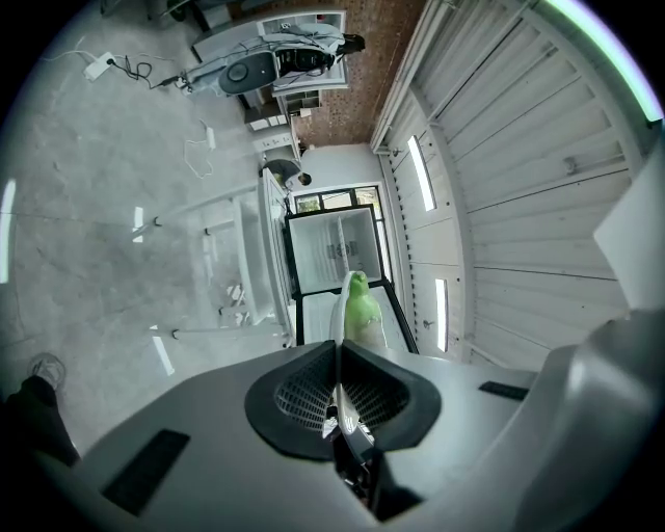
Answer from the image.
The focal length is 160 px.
**Question:** Along the optical axis, what's the offset from the green stem at (360, 307) to the spot at pixel (313, 127)?
**Answer:** 263 cm.

**Question:** Of the spot at pixel (458, 299) and the spot at pixel (351, 228), is the latter farther from the camera?
**Answer:** No.

**Question:** How far away from the viewer does the spot at pixel (413, 212) sit?
**Answer:** 309 cm.

**Question:** Say how far the spot at pixel (351, 228) is from the spot at pixel (334, 225).
**Answer:** 11 cm.

**Question:** Any idea how far the spot at pixel (198, 240) is from the green stem at (360, 307)?
**Answer:** 146 cm.

